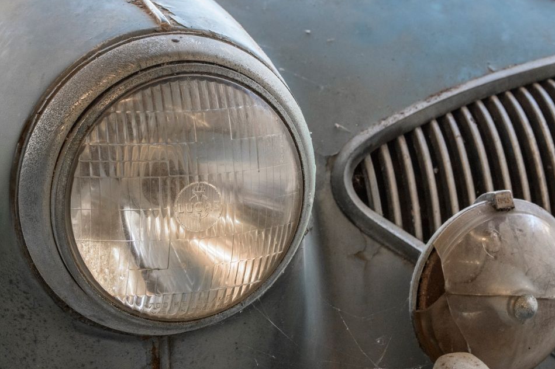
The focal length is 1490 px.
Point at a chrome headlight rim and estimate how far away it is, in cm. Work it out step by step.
Location: (66, 143)
Edge pixels: (41, 275), (230, 44)
Size in the image = √((230 − 41)² + (275 − 44)²) = 298 px
True size ≈ 20.2 cm
Depth = focal length × true size ÷ size in the image = 1490 × 20.2 ÷ 298 = 101.0 cm
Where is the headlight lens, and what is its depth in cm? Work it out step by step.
Location: (183, 197)
Edge pixels: (126, 307), (244, 87)
Size in the image = √((244 − 126)² + (307 − 87)²) = 250 px
True size ≈ 17.0 cm
Depth = focal length × true size ÷ size in the image = 1490 × 17.0 ÷ 250 = 101.3 cm
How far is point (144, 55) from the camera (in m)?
1.011
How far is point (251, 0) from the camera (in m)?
1.238
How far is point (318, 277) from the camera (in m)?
1.123
